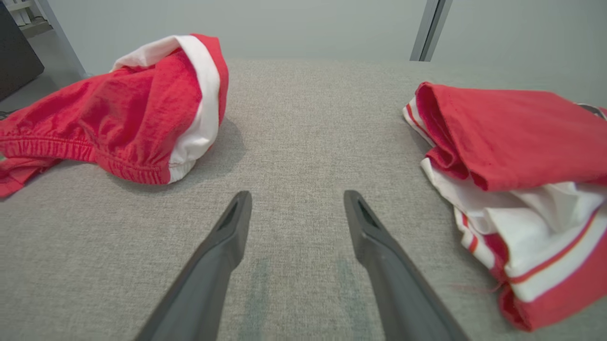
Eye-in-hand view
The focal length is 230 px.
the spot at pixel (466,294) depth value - 12.6 centimetres
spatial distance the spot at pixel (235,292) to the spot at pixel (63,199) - 15.8 centimetres
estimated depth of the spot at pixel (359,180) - 17.7 centimetres
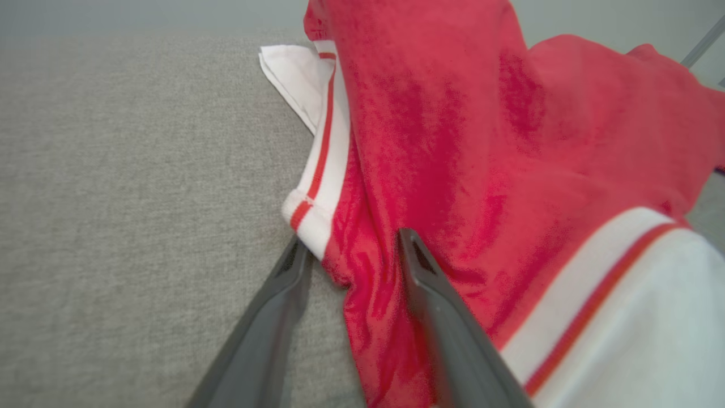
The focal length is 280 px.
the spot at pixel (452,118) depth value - 9.5 centimetres
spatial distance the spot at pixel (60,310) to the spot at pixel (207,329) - 4.5 centimetres
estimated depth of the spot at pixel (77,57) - 17.5 centimetres
